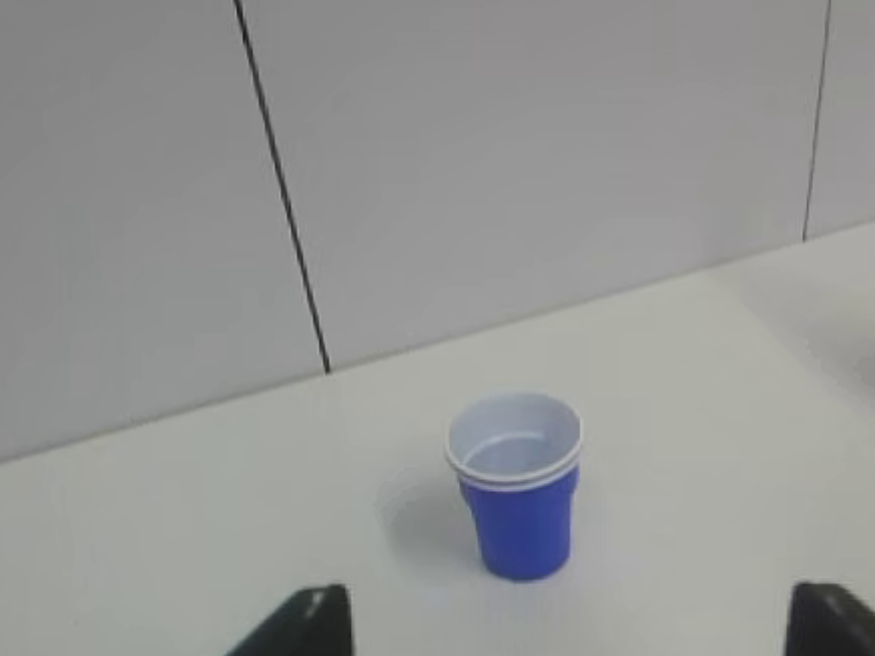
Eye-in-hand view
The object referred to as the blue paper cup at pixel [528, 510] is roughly 3.3 in long.
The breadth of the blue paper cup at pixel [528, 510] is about 1.9 in.
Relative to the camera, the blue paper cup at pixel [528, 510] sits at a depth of 16.3 in.
